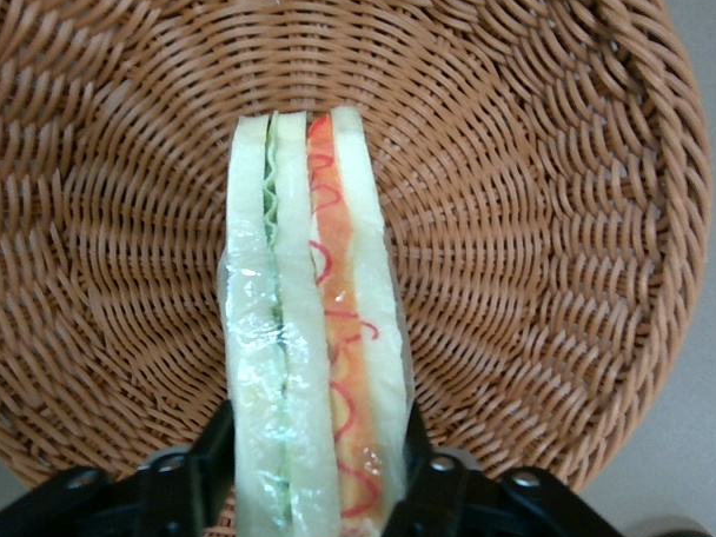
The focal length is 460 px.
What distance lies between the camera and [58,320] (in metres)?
0.202

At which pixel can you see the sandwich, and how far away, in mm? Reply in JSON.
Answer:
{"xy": [313, 339], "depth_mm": 136}

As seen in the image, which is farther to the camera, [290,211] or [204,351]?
[204,351]

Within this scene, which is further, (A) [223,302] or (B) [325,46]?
(B) [325,46]

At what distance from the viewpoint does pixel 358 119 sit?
0.574 feet

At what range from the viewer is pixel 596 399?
0.189 meters

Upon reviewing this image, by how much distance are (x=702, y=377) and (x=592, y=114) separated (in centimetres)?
16.6

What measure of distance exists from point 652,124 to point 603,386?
0.339 feet

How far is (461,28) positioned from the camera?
181mm

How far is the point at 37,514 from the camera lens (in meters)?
0.095

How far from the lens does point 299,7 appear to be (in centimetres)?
17.8

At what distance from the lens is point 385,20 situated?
18.2 centimetres

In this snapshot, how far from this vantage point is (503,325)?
21.7cm

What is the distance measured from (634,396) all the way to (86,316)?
0.240 m

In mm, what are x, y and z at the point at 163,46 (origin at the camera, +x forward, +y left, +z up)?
(179, 76, 87)

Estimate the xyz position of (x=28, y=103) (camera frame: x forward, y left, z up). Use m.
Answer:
(0.170, 0.123, 0.062)

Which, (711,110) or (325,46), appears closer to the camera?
(325,46)
